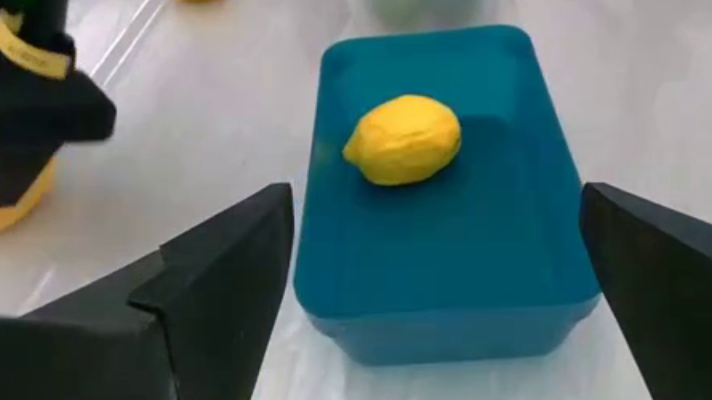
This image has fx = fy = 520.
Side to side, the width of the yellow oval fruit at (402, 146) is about 61mm.
